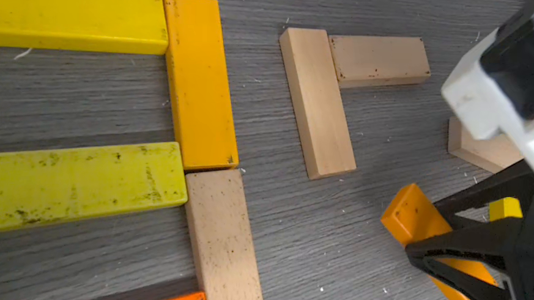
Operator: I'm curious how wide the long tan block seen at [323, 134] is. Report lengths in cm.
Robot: 3.2 cm
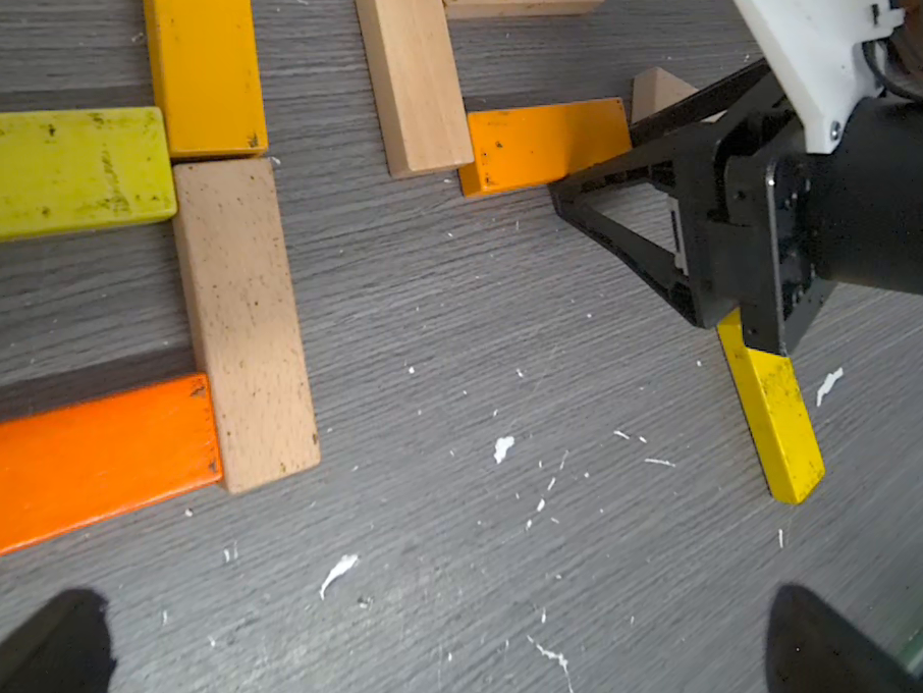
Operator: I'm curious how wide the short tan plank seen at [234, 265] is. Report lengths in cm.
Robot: 3.1 cm
